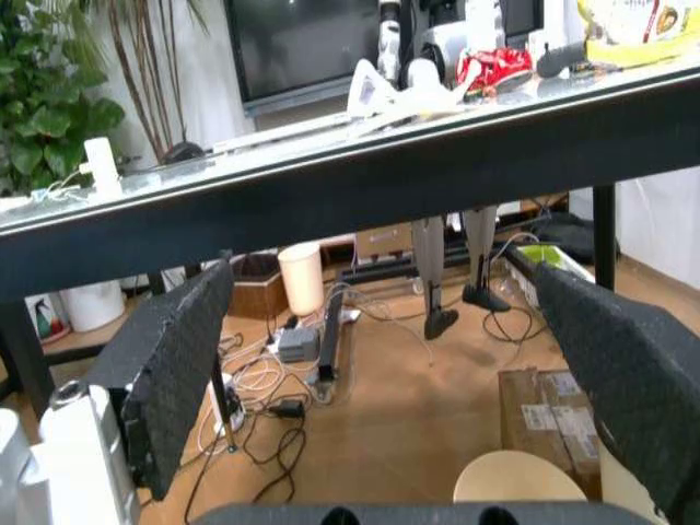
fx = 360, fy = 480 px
- What distance separates point (240, 90) from the camera?
- 2.3 metres.
- how much further is point (293, 331) than point (695, 112) from the cam
- 1.5 metres.
- How far is point (278, 82) from where the picture was taken?
- 2.3 metres.
- Between point (240, 90) and point (304, 74), how far is it?
- 0.4 metres.
